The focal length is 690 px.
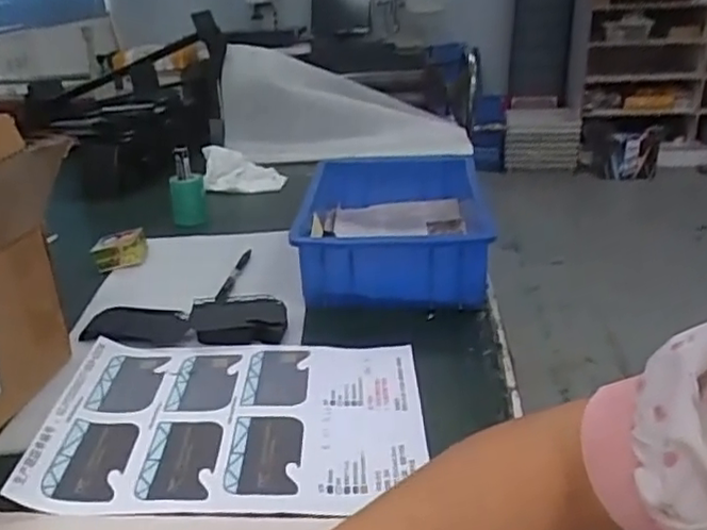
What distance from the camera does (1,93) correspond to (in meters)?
2.39

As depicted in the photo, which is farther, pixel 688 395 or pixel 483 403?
pixel 483 403

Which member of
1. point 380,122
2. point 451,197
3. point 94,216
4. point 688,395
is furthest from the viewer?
point 380,122

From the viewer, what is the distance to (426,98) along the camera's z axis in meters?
1.39

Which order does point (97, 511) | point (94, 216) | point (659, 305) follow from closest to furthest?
point (97, 511), point (94, 216), point (659, 305)

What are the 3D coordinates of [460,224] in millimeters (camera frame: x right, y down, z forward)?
(135, -52, 882)

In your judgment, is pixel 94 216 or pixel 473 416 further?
pixel 94 216

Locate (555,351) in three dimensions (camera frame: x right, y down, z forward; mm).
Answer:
(552, 238, 1921)

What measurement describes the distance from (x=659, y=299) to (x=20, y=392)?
1.98m

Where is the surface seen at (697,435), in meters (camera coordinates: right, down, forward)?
(0.143, 0.071, 0.294)

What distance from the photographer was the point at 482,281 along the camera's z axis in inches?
27.11

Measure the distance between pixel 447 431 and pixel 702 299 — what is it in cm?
175.1

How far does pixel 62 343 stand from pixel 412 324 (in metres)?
0.34

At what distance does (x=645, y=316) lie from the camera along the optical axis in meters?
2.06

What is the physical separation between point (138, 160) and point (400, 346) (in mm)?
720

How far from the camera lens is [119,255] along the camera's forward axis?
80.7 cm

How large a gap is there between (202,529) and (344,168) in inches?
21.28

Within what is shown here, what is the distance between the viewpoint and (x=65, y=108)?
4.955 ft

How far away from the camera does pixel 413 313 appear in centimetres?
69.6

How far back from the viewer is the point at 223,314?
66.7 cm

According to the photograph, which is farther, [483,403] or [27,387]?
[483,403]

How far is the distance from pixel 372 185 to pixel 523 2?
179.3 centimetres

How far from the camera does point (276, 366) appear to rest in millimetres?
610
